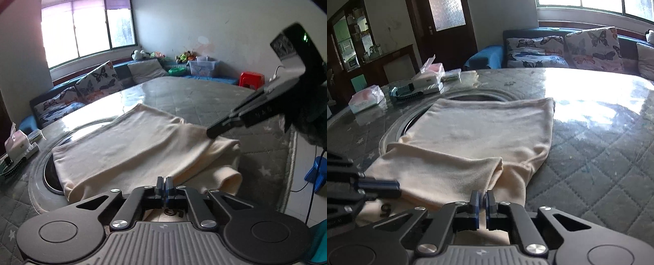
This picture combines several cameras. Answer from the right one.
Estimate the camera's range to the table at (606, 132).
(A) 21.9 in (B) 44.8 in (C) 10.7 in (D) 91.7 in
(C)
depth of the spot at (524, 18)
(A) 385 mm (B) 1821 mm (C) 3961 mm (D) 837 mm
(B)
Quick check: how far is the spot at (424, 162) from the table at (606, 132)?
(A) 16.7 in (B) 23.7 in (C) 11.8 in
(C)
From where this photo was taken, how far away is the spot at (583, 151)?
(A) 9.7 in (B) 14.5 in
(A)
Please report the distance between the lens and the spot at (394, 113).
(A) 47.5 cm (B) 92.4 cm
(A)
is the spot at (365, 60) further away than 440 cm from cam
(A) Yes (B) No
(B)
